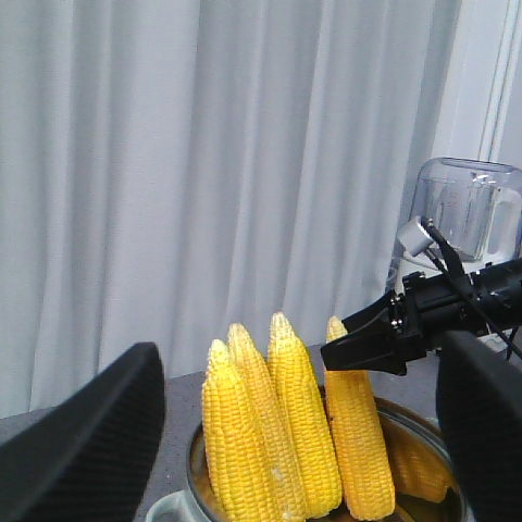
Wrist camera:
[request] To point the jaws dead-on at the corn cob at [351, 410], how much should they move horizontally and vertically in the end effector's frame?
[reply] You'd move 5.5 cm to the right and 25.3 cm down.
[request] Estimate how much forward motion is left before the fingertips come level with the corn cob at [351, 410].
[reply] 29.6 cm more.
